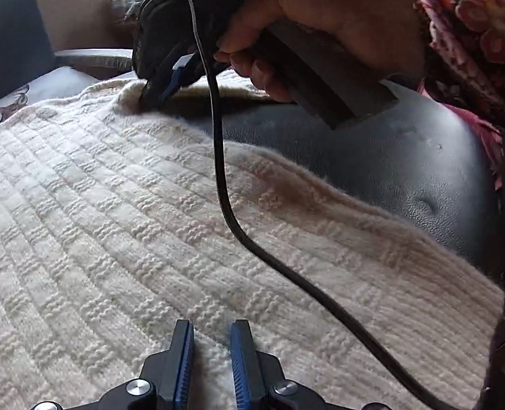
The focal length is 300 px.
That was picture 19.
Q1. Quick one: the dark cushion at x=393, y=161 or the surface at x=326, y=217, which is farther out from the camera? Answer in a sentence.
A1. The dark cushion at x=393, y=161 lies farther out.

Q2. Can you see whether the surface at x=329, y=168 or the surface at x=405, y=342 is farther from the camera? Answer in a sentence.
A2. The surface at x=329, y=168 is deeper.

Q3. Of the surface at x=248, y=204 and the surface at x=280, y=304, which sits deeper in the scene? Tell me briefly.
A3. Probably the surface at x=248, y=204.

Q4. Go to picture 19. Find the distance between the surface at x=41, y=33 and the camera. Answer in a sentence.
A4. The depth is 26.8 in.

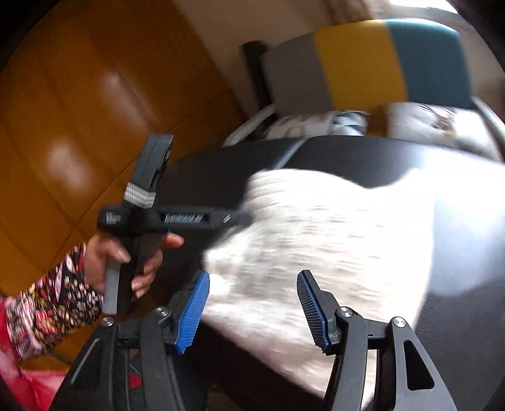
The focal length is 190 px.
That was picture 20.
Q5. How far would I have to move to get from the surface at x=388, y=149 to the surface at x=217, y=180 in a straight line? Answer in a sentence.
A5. The distance is about 18.0 in.

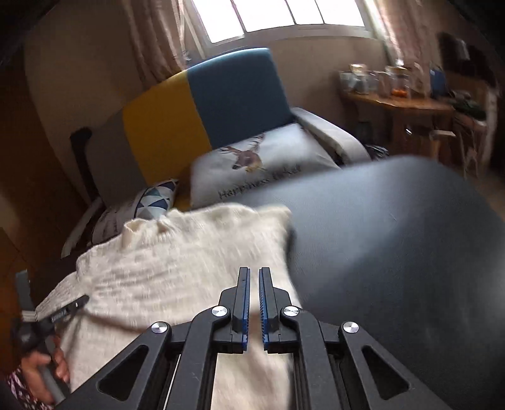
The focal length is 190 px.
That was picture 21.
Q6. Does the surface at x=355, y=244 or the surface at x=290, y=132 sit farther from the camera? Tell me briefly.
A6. Looks like the surface at x=290, y=132.

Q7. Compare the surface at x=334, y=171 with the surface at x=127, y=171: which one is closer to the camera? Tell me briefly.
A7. The surface at x=334, y=171, it seems.

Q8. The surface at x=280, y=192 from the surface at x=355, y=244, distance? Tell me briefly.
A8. Approximately 6.2 in.

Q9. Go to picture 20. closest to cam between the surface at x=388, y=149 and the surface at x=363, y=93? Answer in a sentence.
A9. The surface at x=388, y=149 is nearer.

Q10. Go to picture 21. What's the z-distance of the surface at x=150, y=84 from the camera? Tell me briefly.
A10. 29.1 in or so.

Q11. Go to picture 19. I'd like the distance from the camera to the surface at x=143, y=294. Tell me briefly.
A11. Maybe 5.1 in.

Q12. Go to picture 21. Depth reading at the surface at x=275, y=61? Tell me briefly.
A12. Looks like 30.6 in.

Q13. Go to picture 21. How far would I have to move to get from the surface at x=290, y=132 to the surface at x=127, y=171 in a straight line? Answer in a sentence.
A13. It's about 31.2 in.

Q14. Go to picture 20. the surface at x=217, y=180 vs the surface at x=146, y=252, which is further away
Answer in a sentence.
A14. The surface at x=217, y=180 is the farther one.

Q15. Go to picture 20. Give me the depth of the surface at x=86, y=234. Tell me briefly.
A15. Around 33.4 in.

